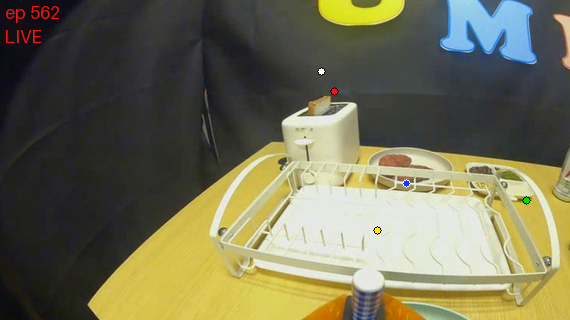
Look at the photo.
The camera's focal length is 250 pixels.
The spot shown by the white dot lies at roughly 0.758 m from the camera.
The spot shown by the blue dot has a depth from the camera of 0.433 m.
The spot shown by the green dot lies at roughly 0.332 m from the camera.
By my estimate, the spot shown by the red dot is 0.766 m from the camera.
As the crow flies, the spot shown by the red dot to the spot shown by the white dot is 0.088 m.
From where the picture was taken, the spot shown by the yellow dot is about 0.352 m away.
